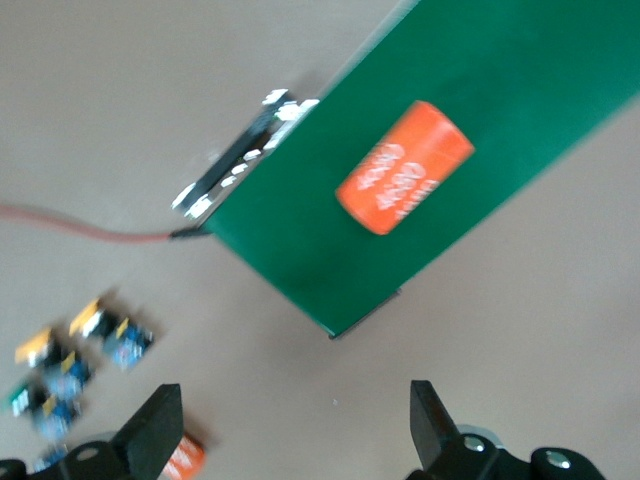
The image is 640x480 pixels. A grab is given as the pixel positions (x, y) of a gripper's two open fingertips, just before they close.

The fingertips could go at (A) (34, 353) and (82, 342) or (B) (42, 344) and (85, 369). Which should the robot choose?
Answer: A

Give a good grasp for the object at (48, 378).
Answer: [[48, 324], [92, 382]]

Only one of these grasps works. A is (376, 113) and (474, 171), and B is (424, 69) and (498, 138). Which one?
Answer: A

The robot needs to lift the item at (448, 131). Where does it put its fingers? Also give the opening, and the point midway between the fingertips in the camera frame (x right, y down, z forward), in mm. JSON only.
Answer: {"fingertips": [[364, 138], [434, 201]], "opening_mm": 67, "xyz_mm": [54, -52, 271]}

